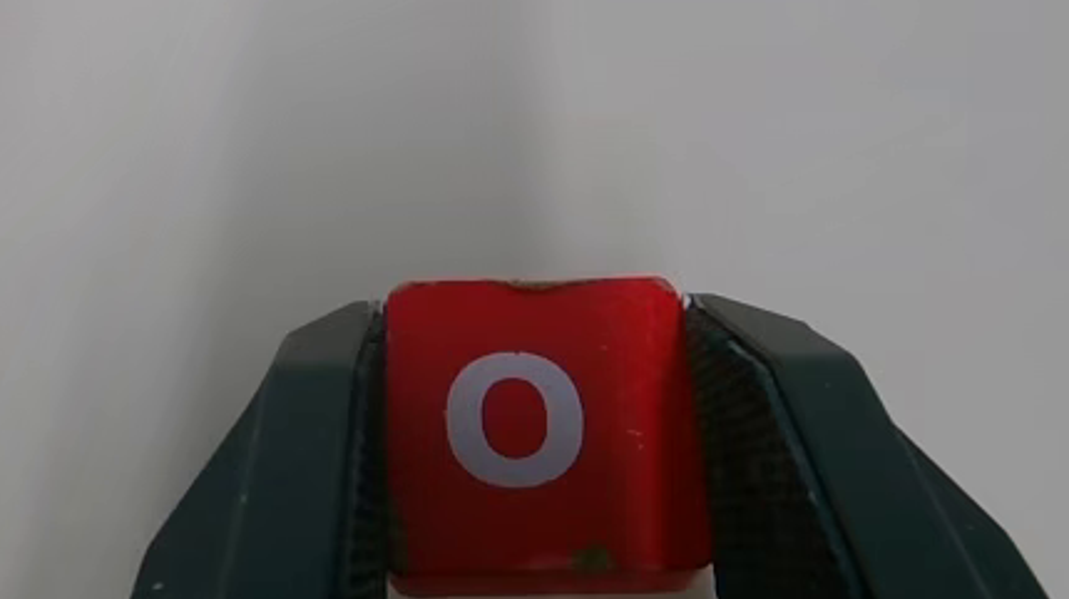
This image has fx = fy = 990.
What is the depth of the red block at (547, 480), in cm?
9.1
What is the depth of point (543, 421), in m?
0.089
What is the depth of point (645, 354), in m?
0.091
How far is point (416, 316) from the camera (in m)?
0.094
